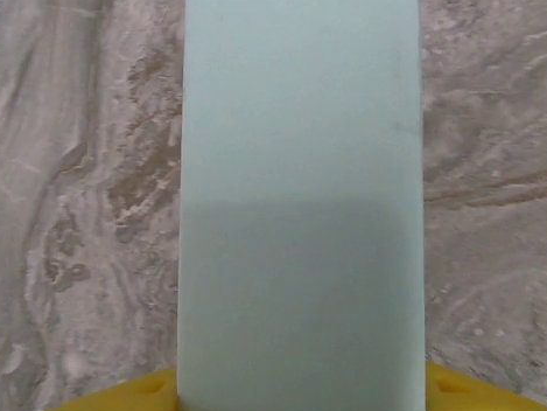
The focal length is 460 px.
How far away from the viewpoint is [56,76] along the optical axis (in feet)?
0.982

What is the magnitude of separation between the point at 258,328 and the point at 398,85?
0.148 feet

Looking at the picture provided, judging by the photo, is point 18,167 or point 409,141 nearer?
point 409,141

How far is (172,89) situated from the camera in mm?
240

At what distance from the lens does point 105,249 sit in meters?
0.266

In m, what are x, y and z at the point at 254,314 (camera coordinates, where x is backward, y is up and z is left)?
(-0.074, -0.018, 0.003)

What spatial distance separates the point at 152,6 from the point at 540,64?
0.194 metres

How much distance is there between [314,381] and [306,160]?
3.5cm

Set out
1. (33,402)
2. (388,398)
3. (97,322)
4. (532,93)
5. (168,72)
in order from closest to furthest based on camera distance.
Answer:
(388,398) → (532,93) → (168,72) → (97,322) → (33,402)

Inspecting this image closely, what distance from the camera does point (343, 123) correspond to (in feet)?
0.245

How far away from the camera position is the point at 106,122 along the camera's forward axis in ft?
0.882

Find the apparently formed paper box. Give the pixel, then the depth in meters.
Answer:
[303, 199], 0.074 meters

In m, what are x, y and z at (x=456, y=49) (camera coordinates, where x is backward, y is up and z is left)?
(-0.161, 0.055, -0.065)

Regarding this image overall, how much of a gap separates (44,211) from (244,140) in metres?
0.267

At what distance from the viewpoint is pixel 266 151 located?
7.6 cm

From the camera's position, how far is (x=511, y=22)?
0.495 feet

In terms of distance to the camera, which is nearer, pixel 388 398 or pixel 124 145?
pixel 388 398

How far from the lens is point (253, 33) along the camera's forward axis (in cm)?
7.9
